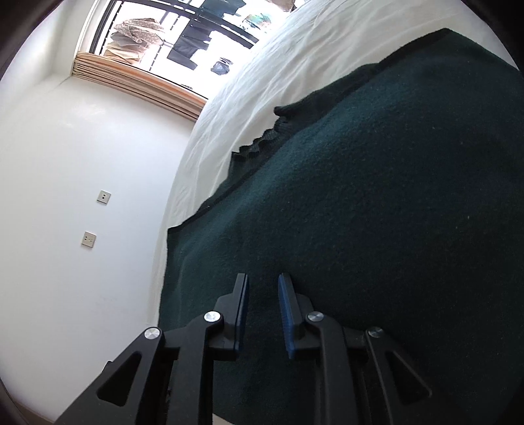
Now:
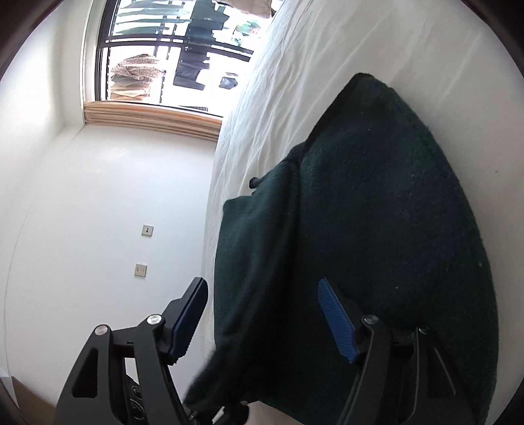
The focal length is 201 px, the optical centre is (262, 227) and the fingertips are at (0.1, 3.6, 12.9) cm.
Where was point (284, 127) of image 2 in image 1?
[328, 66]
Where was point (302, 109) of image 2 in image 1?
[358, 50]
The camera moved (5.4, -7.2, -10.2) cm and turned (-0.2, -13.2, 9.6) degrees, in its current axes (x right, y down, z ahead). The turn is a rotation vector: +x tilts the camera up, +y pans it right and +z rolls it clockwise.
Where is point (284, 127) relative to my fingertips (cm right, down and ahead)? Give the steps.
Same point in image 1: (328, 66)
Lens distortion: too large to triangulate
Depth ≈ 25.5 cm
Right of the camera ≈ 3.2 cm
Down from the camera ≈ -13.9 cm
Offset = (right, down, depth) - fingertips = (3.2, -13.9, 25.5) - (0.1, 3.6, 12.9) = (3.1, -17.5, 12.6) cm
If I closed now, would that point be between the fingertips? no
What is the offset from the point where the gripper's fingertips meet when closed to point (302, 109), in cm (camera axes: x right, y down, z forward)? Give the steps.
Same point in image 1: (358, 50)
Lens distortion: too large to triangulate
Depth ≈ 21.7 cm
Right of the camera ≈ 5.1 cm
Down from the camera ≈ -14.8 cm
Offset = (right, down, depth) - fingertips = (5.1, -14.8, 21.7) - (0.1, 3.6, 12.9) = (5.0, -18.4, 8.8) cm
If I closed now, would that point be between the fingertips? no
